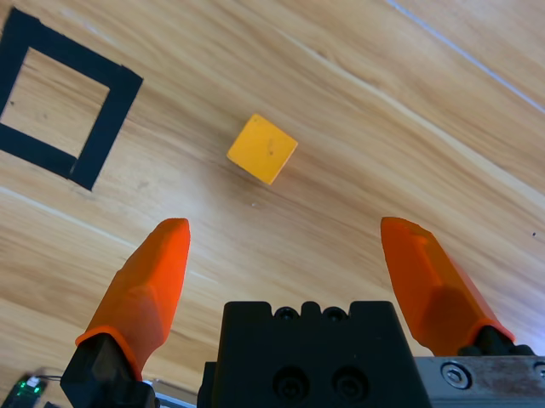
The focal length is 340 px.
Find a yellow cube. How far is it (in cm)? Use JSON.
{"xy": [262, 149], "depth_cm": 25.0}
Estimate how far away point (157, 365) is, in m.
0.316
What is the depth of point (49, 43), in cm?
25.2
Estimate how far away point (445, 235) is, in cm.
32.9
